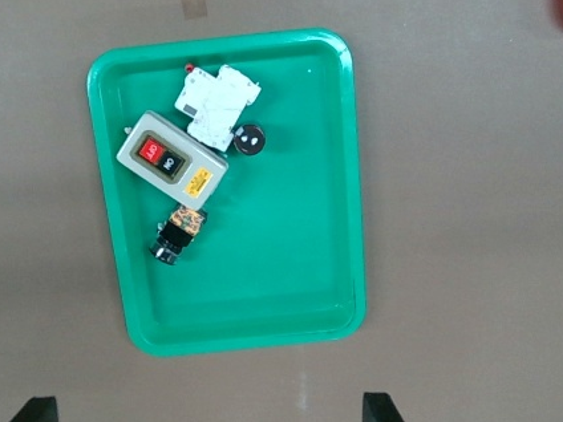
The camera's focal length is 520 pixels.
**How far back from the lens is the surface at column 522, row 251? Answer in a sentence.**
The range from the camera to the surface at column 522, row 251 is 0.603 m.

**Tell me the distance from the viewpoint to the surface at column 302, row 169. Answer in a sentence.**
From where the picture was taken, the surface at column 302, row 169 is about 0.557 m away.

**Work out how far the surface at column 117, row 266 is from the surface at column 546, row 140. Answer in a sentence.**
As the crow flies, the surface at column 117, row 266 to the surface at column 546, row 140 is 0.481 m.

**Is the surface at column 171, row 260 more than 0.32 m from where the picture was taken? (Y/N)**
Y

